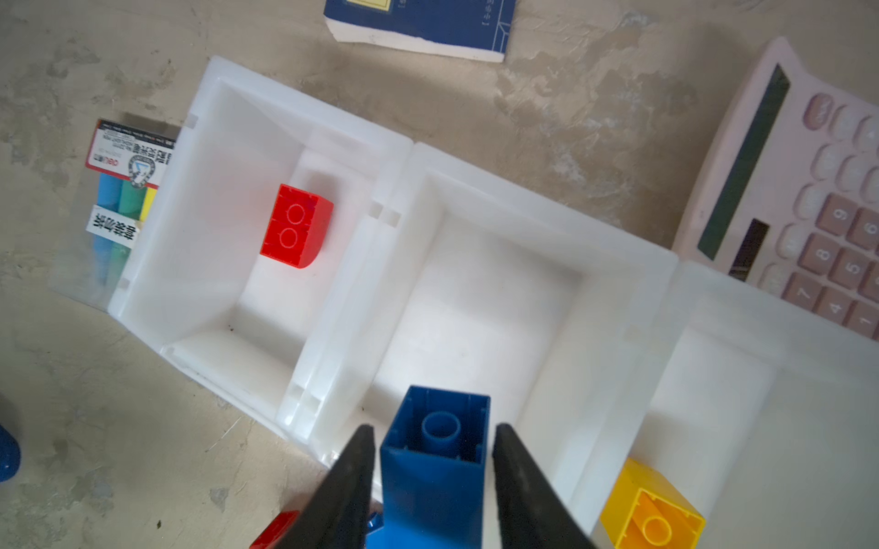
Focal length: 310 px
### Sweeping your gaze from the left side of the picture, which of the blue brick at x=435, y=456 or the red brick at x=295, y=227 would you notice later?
the blue brick

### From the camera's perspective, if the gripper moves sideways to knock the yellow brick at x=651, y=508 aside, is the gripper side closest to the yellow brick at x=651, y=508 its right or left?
right

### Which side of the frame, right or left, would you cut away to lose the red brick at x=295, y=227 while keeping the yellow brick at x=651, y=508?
left

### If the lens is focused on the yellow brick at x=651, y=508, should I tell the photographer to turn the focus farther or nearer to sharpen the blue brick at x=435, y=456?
nearer

